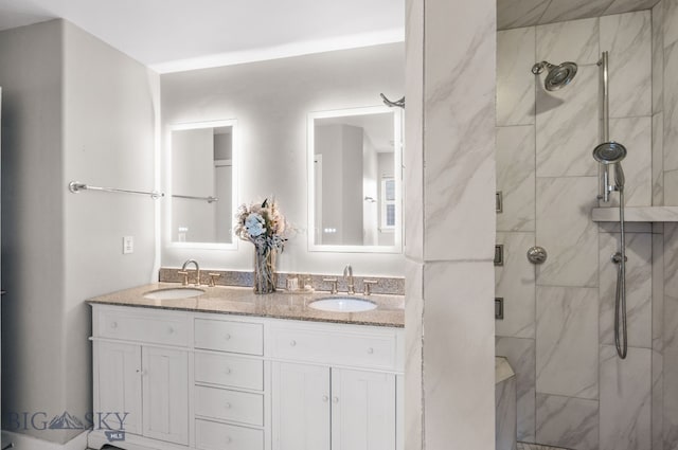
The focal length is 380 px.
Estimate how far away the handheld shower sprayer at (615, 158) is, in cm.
180.1
